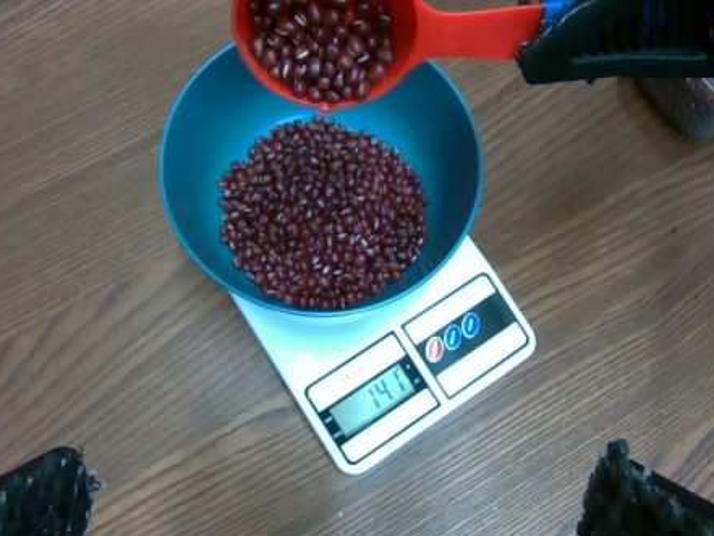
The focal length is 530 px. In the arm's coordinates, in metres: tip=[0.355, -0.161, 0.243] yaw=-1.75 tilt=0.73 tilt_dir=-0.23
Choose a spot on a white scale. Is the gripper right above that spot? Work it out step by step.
White scale: at (382, 366)
Spot straight below the gripper: (326, 452)
Error right in the picture ≈ 0.034 m
Error up in the picture ≈ 0.052 m
Picture right, in the arm's axes = (cos(yaw), sin(yaw)) = (cos(-1.75), sin(-1.75)) = (-0.178, -0.984)
Picture up, in the arm's axes = (-sin(yaw), cos(yaw)) = (0.984, -0.178)
Move = error right × picture right + error up × picture up = 0.034 × (-0.178, -0.984) + 0.052 × (0.984, -0.178) = (0.045, -0.043) m
New position = tip + move = (0.355, -0.161) + (0.045, -0.043) = (0.400, -0.204) m
Length of the move = √(0.045² + (-0.043)²) = 0.062 m
Lined up (within 0.02 m)? 0.062 ≥ 0.02, so no
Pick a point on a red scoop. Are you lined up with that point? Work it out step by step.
Red scoop: at (433, 33)
Spot straight below the gripper: (326, 452)
Error right in the picture ≈ 0.032 m
Error up in the picture ≈ 0.140 m
Picture right, in the arm's axes = (cos(yaw), sin(yaw)) = (cos(-1.75), sin(-1.75)) = (-0.178, -0.984)
Picture up, in the arm's axes = (-sin(yaw), cos(yaw)) = (0.984, -0.178)
Move = error right × picture right + error up × picture up = 0.032 × (-0.178, -0.984) + 0.140 × (0.984, -0.178) = (0.132, -0.056) m
New position = tip + move = (0.355, -0.161) + (0.132, -0.056) = (0.487, -0.217) m
Length of the move = √(0.132² + (-0.056)²) = 0.143 m
Lined up (within 0.02 m)? 0.143 ≥ 0.02, so no
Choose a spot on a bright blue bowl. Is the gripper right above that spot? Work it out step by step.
Bright blue bowl: at (227, 112)
Spot straight below the gripper: (326, 452)
Error right in the picture ≈ -0.063 m
Error up in the picture ≈ 0.193 m
Picture right, in the arm's axes = (cos(yaw), sin(yaw)) = (cos(-1.75), sin(-1.75)) = (-0.178, -0.984)
Picture up, in the arm's axes = (-sin(yaw), cos(yaw)) = (0.984, -0.178)
Move = error right × picture right + error up × picture up = -0.063 × (-0.178, -0.984) + 0.193 × (0.984, -0.178) = (0.201, 0.028) m
New position = tip + move = (0.355, -0.161) + (0.201, 0.028) = (0.556, -0.133) m
Length of the move = √(0.201² + 0.028²) = 0.203 m
Lined up (within 0.02 m)? 0.203 ≥ 0.02, so no
